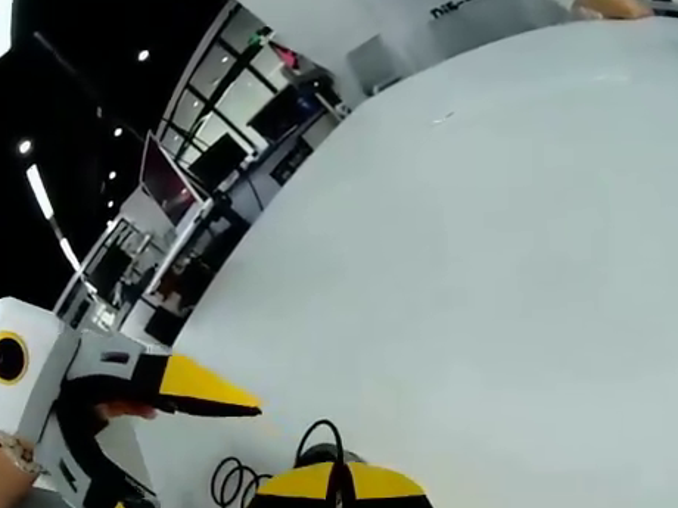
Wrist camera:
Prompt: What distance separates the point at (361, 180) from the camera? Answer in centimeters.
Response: 42.4

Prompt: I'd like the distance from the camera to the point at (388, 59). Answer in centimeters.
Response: 183.3

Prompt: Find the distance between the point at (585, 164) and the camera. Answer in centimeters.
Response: 16.9

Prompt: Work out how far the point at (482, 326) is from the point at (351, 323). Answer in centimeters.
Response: 10.0

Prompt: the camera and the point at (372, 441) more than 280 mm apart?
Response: no

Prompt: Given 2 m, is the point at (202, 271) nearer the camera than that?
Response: no

